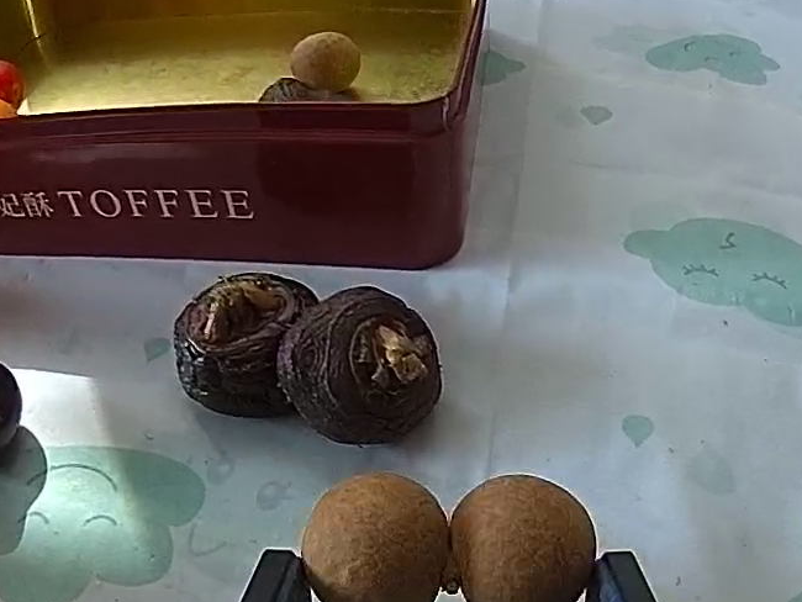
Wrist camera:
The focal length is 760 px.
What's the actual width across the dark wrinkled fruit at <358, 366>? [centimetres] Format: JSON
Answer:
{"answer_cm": 3.3}
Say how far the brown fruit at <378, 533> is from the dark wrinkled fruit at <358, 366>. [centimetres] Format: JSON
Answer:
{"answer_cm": 5.5}
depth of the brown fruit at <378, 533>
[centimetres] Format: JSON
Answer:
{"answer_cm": 10.7}
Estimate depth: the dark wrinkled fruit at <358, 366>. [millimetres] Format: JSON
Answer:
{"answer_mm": 156}
